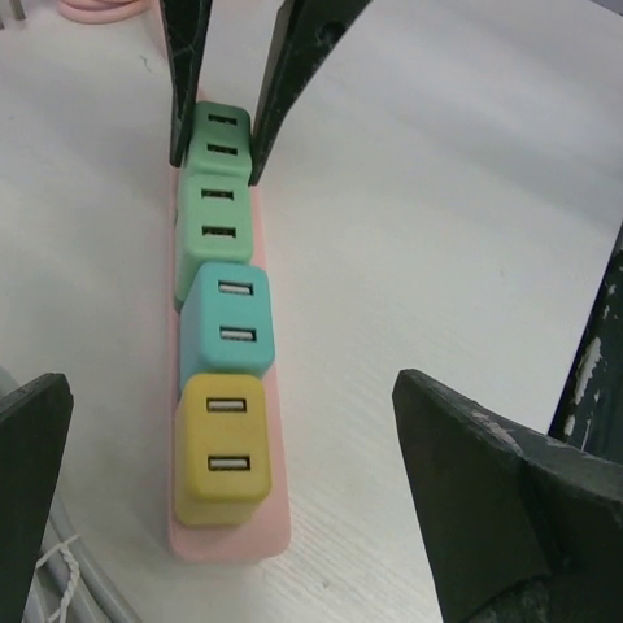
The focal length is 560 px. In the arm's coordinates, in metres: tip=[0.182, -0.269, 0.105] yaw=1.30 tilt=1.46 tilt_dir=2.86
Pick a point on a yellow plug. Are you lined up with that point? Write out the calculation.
Yellow plug: pixel (221, 427)
Going straight down, the gripper lands at: (222, 418)
Offset right in the image ≈ 0.000 m
Offset up in the image ≈ -0.003 m
Image right, in the arm's axes = (cos(yaw), sin(yaw)) = (cos(1.30), sin(1.30)) = (0.267, 0.964)
Image up, in the arm's axes = (-sin(yaw), cos(yaw)) = (-0.964, 0.267)
Move = offset right · image right + offset up · image up = 0.000 · (0.267, 0.964) + (-0.003) · (-0.964, 0.267) = (0.003, -0.001) m
Target = tip + move = (0.182, -0.269) + (0.003, -0.001) = (0.185, -0.270) m
Distance to move = √(0.003² + (-0.001)²) = 0.003 m
Lined up (within 0.02 m)? 0.003 < 0.02, so yes
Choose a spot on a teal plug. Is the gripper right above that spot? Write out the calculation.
Teal plug: pixel (225, 340)
Going straight down, the gripper lands at: (222, 418)
Offset right in the image ≈ 0.000 m
Offset up in the image ≈ 0.026 m
Image right, in the arm's axes = (cos(yaw), sin(yaw)) = (cos(1.30), sin(1.30)) = (0.267, 0.964)
Image up, in the arm's axes = (-sin(yaw), cos(yaw)) = (-0.964, 0.267)
Move = offset right · image right + offset up · image up = 0.000 · (0.267, 0.964) + 0.026 · (-0.964, 0.267) = (-0.025, 0.007) m
Target = tip + move = (0.182, -0.269) + (-0.025, 0.007) = (0.157, -0.262) m
Distance to move = √((-0.025)² + 0.007²) = 0.026 m
Lined up (within 0.02 m)? 0.026 ≥ 0.02, so no
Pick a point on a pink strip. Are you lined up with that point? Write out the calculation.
Pink strip: pixel (252, 541)
Going straight down, the gripper lands at: (222, 418)
Offset right in the image ≈ 0.016 m
Offset up in the image ≈ -0.026 m
Image right, in the arm's axes = (cos(yaw), sin(yaw)) = (cos(1.30), sin(1.30)) = (0.267, 0.964)
Image up, in the arm's axes = (-sin(yaw), cos(yaw)) = (-0.964, 0.267)
Move = offset right · image right + offset up · image up = 0.016 · (0.267, 0.964) + (-0.026) · (-0.964, 0.267) = (0.029, 0.008) m
Target = tip + move = (0.182, -0.269) + (0.029, 0.008) = (0.211, -0.261) m
Distance to move = √(0.029² + 0.008²) = 0.030 m
Lined up (within 0.02 m)? 0.030 ≥ 0.02, so no
